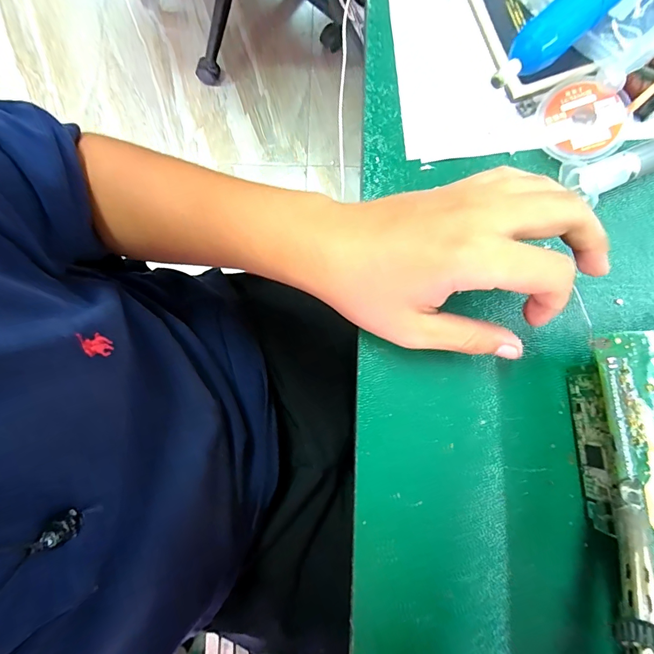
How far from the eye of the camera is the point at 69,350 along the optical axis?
19.4 centimetres

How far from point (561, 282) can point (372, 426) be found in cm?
12.5

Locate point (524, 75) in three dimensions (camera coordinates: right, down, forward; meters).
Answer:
(0.115, -0.147, 0.221)

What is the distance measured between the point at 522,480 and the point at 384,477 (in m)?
0.08

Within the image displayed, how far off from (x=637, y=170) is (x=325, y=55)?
44.54 inches

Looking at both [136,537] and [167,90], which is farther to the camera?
[167,90]

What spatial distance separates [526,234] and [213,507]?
28.6 centimetres

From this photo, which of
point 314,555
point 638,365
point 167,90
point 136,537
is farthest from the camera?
point 167,90

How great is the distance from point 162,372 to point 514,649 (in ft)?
0.92

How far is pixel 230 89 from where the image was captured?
1.09m

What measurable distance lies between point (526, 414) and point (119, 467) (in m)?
0.24

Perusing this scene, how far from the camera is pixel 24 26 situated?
1178mm

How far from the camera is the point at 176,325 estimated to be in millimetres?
340

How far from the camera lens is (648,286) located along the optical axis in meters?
0.24

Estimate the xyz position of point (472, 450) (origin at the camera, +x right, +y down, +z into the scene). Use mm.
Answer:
(86, 73, 224)

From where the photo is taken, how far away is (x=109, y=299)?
0.26 metres

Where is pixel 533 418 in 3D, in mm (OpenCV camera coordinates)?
(123, 55, 226)

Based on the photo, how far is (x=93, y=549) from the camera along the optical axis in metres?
0.19

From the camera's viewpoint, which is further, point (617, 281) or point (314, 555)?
point (314, 555)

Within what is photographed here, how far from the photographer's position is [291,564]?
37.2 centimetres

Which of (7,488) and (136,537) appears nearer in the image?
(7,488)

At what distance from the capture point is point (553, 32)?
208 millimetres

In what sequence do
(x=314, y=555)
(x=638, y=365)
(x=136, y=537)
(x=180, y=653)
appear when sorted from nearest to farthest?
(x=638, y=365) < (x=136, y=537) < (x=314, y=555) < (x=180, y=653)
